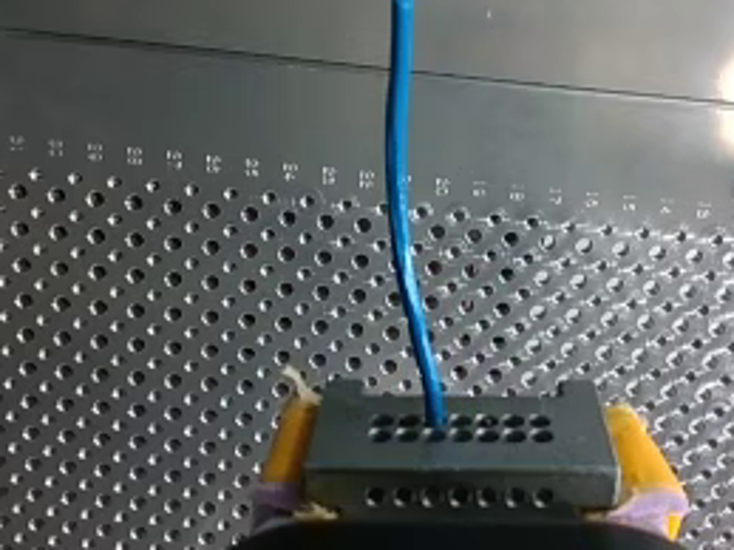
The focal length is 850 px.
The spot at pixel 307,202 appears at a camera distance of 0.459 m.
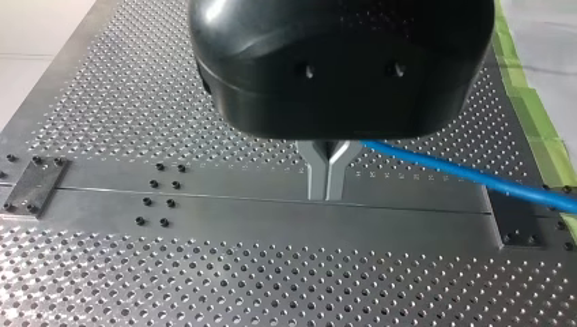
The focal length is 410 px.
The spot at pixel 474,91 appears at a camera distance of 0.689 m.
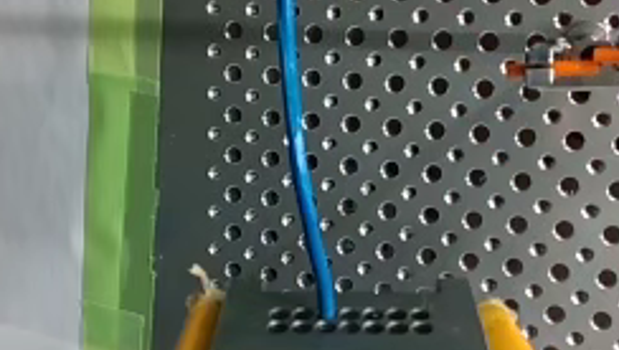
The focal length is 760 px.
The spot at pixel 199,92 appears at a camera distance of 0.379 m.
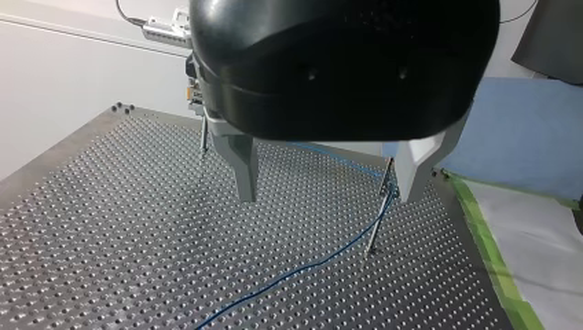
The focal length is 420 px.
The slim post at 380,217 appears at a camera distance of 0.648 m.
